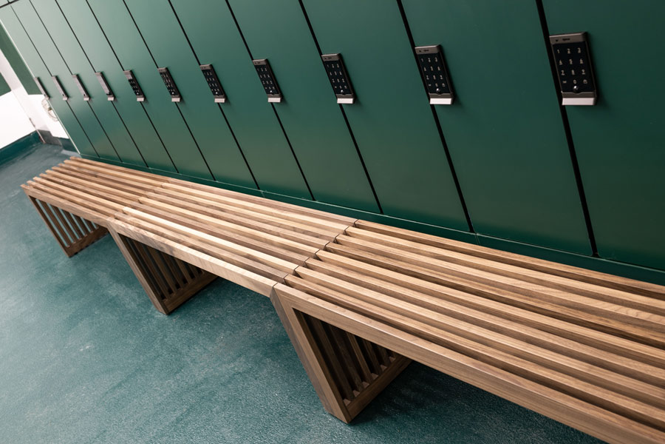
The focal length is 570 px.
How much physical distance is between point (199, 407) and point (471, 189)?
5.99 ft

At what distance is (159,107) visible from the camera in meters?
3.80

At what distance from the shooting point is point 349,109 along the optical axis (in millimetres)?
2363

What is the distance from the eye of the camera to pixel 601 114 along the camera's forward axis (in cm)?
155

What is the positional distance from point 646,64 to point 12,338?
437 cm

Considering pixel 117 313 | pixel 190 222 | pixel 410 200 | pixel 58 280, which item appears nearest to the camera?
pixel 410 200

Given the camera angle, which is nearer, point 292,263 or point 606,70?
point 606,70

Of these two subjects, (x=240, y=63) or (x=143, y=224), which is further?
(x=143, y=224)

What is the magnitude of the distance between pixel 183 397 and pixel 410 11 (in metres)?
2.28

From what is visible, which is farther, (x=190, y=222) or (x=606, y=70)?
(x=190, y=222)

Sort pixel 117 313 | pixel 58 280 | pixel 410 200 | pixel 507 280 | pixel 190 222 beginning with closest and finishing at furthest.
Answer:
pixel 507 280 < pixel 410 200 < pixel 190 222 < pixel 117 313 < pixel 58 280

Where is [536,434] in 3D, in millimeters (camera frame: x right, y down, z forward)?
(785, 820, 2184)

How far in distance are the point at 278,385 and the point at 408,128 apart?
4.95ft

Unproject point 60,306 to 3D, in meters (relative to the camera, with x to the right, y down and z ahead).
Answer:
(-2.11, 0.66, 4.39)

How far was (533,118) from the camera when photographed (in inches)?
68.3

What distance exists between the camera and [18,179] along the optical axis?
7879mm

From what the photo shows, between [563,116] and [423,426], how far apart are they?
1418mm

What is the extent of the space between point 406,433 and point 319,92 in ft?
4.92

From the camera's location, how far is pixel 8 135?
8.91 metres

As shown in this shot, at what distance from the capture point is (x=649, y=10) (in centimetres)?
133

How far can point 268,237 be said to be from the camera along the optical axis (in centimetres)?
278

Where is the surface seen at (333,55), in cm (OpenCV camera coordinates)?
(0, -65, 222)

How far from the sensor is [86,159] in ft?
17.6
